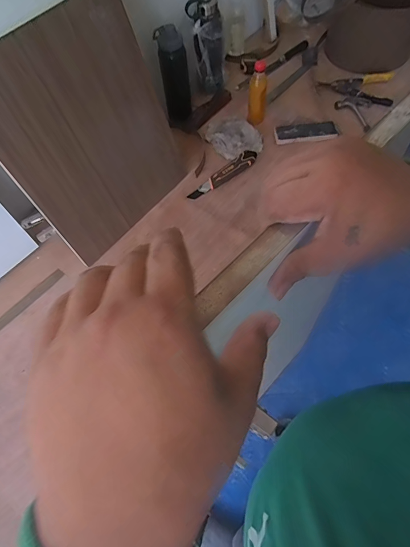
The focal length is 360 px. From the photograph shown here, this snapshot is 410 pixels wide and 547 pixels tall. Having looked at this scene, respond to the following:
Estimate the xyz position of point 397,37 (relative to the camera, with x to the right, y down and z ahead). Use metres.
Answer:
(0.603, -0.737, 1.132)

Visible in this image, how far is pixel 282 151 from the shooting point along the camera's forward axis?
1056 mm

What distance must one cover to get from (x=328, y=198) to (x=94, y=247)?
0.75 m

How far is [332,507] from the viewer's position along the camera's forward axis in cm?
24.8

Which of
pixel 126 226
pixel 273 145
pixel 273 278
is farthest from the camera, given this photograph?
pixel 273 145

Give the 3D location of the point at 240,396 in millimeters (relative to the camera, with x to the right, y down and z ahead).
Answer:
(16, 55, 161)

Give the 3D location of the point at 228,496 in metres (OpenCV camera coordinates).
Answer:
(0.077, 0.723, 1.172)

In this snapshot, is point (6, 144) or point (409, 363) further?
point (409, 363)

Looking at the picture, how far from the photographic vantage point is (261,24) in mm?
1302

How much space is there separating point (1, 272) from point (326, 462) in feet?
2.87

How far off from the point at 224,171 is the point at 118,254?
0.37 metres

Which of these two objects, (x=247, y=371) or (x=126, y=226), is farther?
(x=126, y=226)

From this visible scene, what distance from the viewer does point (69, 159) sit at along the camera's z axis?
763mm

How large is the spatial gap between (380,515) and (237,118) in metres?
1.10

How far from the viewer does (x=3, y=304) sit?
2.969 ft

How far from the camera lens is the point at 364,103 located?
1129mm

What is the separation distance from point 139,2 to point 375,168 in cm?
105.2

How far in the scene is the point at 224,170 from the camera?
3.327 ft

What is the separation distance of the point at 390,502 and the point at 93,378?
0.20 metres

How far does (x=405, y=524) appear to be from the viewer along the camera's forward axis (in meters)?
0.20

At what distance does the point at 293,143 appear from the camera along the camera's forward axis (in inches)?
41.94

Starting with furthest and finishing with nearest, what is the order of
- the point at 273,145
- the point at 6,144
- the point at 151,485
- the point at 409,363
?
the point at 409,363
the point at 273,145
the point at 6,144
the point at 151,485

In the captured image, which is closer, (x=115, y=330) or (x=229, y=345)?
(x=115, y=330)
